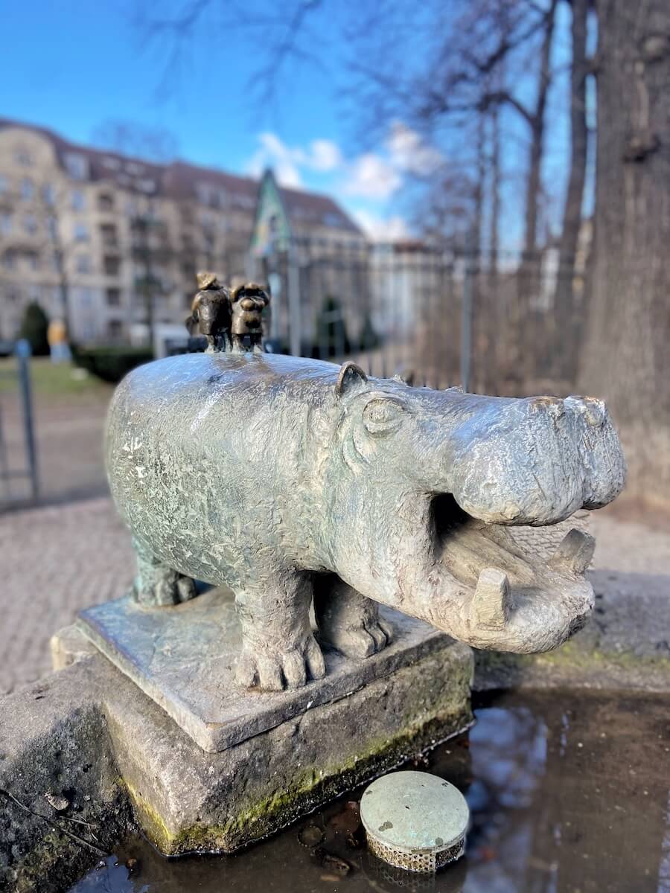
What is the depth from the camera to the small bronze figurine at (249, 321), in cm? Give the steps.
Edge pixels: (251, 282), (251, 351)
Real span parallel to the image plane ≈ 22.2 cm
Apparent span = 351 − 282 = 69 px
Focal length ≈ 640 px
Depth = focal length × real span ÷ apparent span = 640 × 22.2 ÷ 69 = 205.9 cm
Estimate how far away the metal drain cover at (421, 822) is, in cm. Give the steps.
Edge pixels: (360, 819), (470, 819)
Real span parallel to the image plane ≈ 29.2 cm
Apparent span = 470 − 360 = 110 px
Depth = focal length × real span ÷ apparent span = 640 × 29.2 ÷ 110 = 169.9 cm
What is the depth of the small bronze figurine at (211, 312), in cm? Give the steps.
Edge pixels: (210, 272), (208, 352)
Real span parallel to the image plane ≈ 25.6 cm
Apparent span = √((210 − 208)² + (352 − 272)²) = 80 px
Depth = focal length × real span ÷ apparent span = 640 × 25.6 ÷ 80 = 204.8 cm
